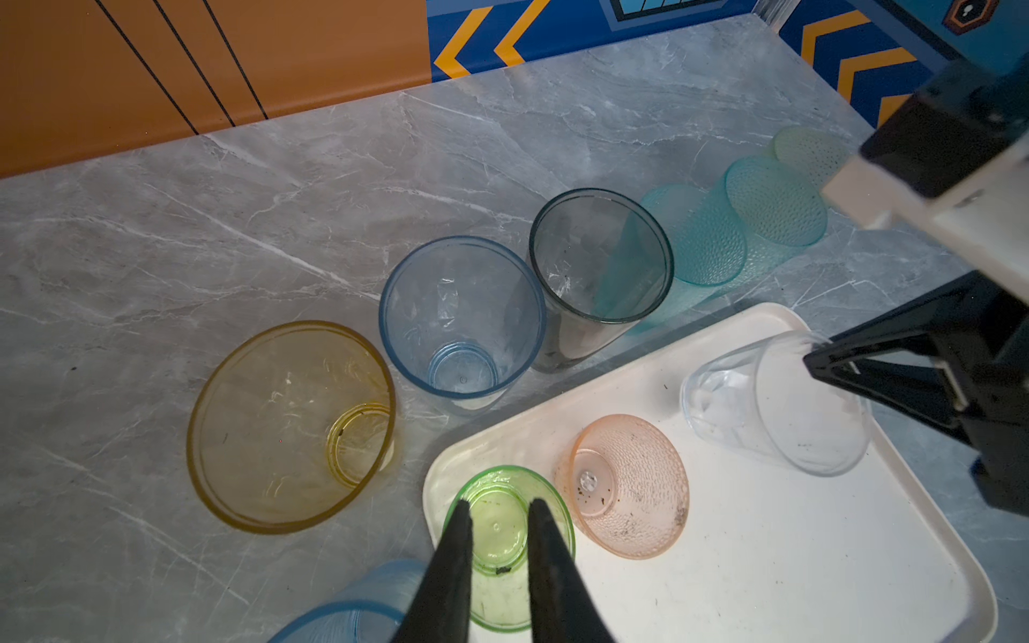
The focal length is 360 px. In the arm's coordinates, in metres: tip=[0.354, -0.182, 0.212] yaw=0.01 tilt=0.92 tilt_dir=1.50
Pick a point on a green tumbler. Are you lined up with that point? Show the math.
Green tumbler: at (499, 540)
Spot straight below the gripper: (471, 508)
Gap right in the picture ≈ 0.021 m
Gap up in the picture ≈ -0.020 m
Picture right, in the arm's axes = (cos(yaw), sin(yaw)) = (cos(0.01), sin(0.01)) = (1.000, 0.010)
Picture up, in the arm's axes = (-sin(yaw), cos(yaw)) = (-0.010, 1.000)
Move = gap right × picture right + gap up × picture up = 0.021 × (1.000, 0.010) + (-0.020) × (-0.010, 1.000) = (0.021, -0.020) m
Goal = tip + move = (0.354, -0.182) + (0.021, -0.020) = (0.375, -0.202) m
Length of the move = √(0.021² + (-0.020)²) = 0.029 m
Lined up (within 0.02 m)? 0.029 ≥ 0.02, so no
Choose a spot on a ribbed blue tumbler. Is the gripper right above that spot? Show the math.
Ribbed blue tumbler: at (357, 607)
Spot straight below the gripper: (471, 508)
Gap right in the picture ≈ -0.045 m
Gap up in the picture ≈ -0.028 m
Picture right, in the arm's axes = (cos(yaw), sin(yaw)) = (cos(0.01), sin(0.01)) = (1.000, 0.010)
Picture up, in the arm's axes = (-sin(yaw), cos(yaw)) = (-0.010, 1.000)
Move = gap right × picture right + gap up × picture up = -0.045 × (1.000, 0.010) + (-0.028) × (-0.010, 1.000) = (-0.045, -0.028) m
Goal = tip + move = (0.354, -0.182) + (-0.045, -0.028) = (0.309, -0.210) m
Length of the move = √((-0.045)² + (-0.028)²) = 0.053 m
Lined up (within 0.02 m)? 0.053 ≥ 0.02, so no
